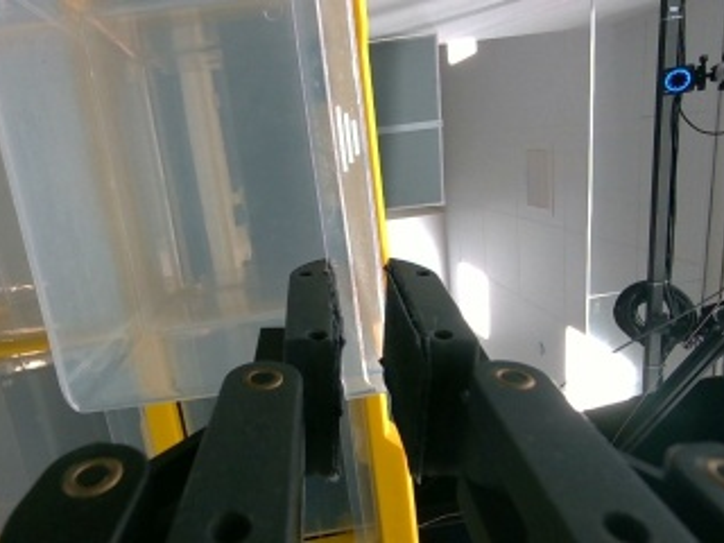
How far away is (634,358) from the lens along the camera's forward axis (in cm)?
193.0

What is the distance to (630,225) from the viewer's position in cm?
210.8

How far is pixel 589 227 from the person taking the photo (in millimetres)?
2289

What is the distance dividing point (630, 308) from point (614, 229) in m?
0.495

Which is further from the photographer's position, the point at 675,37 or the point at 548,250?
the point at 548,250

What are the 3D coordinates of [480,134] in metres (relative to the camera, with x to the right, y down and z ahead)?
(0.650, -0.758, 2.788)

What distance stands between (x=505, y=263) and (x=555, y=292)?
37.5 cm

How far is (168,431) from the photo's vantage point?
0.205 metres

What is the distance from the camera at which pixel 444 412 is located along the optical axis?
0.270 ft

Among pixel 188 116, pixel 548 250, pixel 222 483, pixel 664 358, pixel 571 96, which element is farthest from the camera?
pixel 548 250

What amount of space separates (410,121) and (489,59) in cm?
65.0

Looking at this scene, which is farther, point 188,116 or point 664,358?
point 664,358

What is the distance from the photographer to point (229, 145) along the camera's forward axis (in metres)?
0.175

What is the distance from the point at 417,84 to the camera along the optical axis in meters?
2.282

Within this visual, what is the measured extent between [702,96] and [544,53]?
2.836ft

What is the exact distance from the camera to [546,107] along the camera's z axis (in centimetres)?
233.9

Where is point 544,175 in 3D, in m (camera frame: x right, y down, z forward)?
(0.875, -0.466, 2.465)
